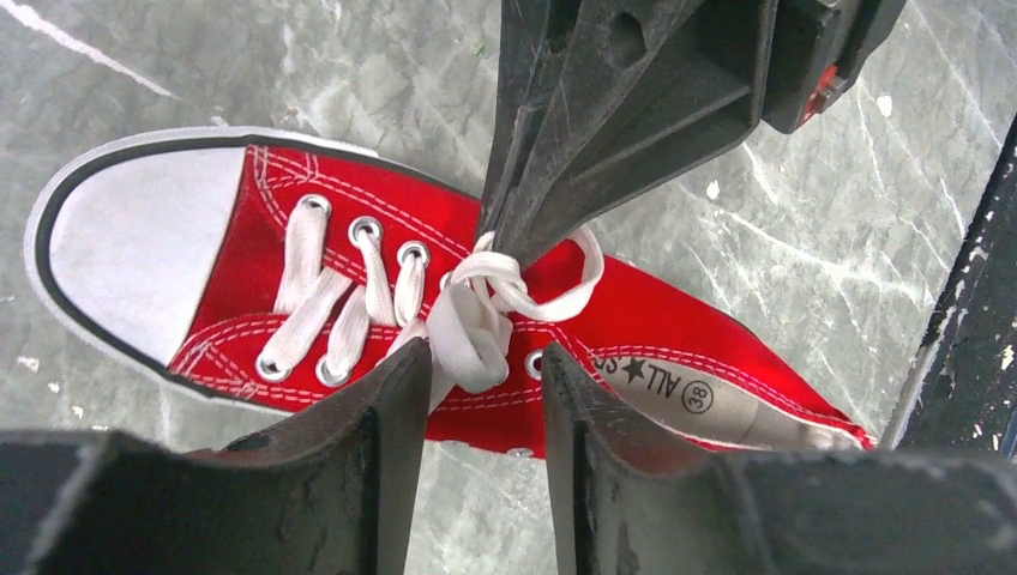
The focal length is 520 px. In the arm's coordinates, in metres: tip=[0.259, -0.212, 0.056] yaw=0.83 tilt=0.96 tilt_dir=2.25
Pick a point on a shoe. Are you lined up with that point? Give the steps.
Shoe: at (248, 254)
Spot straight below the gripper: (486, 351)
Error right in the picture ~ -0.067 m
Error up in the picture ~ 0.027 m
Picture right, in the arm's axes = (cos(yaw), sin(yaw)) = (cos(0.83), sin(0.83)) = (0.675, 0.738)
Picture up, in the arm's axes = (-sin(yaw), cos(yaw)) = (-0.738, 0.675)
Move = error right * picture right + error up * picture up = -0.067 * (0.675, 0.738) + 0.027 * (-0.738, 0.675) = (-0.065, -0.031) m
Target = tip + move = (0.259, -0.212) + (-0.065, -0.031) = (0.194, -0.243) m
Distance to move = sqrt((-0.065)**2 + (-0.031)**2) = 0.072 m
Lined up (within 0.02 m)? 0.072 >= 0.02, so no
